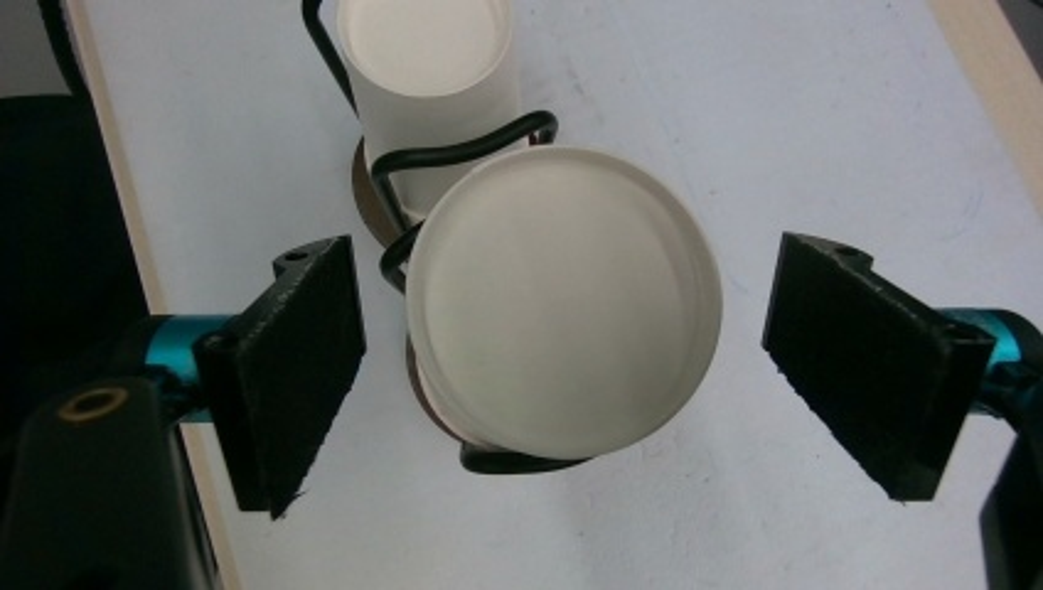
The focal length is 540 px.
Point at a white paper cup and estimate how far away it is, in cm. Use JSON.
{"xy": [562, 283], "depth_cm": 11.0}
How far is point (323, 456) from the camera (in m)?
0.279
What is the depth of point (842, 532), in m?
0.288
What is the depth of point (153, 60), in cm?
31.0
